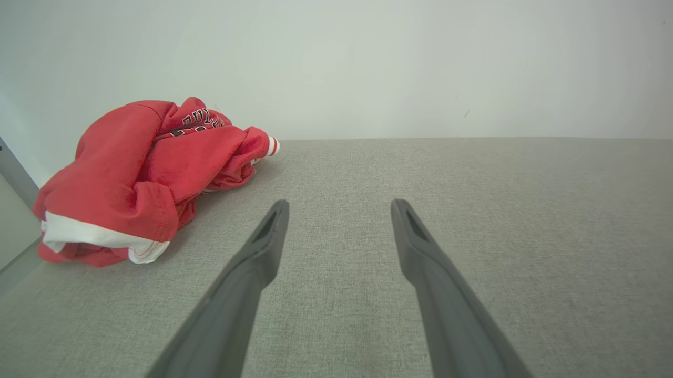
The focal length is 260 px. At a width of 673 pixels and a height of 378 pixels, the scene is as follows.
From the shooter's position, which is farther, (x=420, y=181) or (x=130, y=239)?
(x=420, y=181)

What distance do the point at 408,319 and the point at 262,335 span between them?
0.346 feet

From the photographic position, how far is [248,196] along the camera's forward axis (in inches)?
12.03

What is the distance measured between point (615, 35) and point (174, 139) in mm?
833

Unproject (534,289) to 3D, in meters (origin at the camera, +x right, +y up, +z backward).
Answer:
(0.154, -0.069, -0.193)

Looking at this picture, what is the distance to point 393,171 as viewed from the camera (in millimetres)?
333

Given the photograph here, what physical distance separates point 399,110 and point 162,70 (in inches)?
21.66

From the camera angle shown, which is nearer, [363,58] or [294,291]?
[294,291]

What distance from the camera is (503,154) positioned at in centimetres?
37.4

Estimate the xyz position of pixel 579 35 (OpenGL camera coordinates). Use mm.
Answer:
(501, 341, -495)

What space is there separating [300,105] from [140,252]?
0.477 metres

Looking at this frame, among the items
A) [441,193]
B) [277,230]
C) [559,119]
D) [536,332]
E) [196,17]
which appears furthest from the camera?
[559,119]

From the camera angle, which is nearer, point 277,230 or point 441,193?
point 277,230

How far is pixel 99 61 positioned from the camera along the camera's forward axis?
55.4 centimetres

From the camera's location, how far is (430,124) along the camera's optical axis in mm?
607

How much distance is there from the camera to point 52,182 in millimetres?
201

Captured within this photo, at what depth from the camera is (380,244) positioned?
23.4cm

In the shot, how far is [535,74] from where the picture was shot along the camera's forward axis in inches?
21.20

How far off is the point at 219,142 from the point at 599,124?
82.7 cm

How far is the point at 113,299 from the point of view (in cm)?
20.6

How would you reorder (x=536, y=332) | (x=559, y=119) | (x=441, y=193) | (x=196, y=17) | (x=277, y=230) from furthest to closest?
1. (x=559, y=119)
2. (x=196, y=17)
3. (x=441, y=193)
4. (x=536, y=332)
5. (x=277, y=230)

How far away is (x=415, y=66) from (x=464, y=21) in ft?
0.394

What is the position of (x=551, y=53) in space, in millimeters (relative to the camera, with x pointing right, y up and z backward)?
(452, 312, -516)
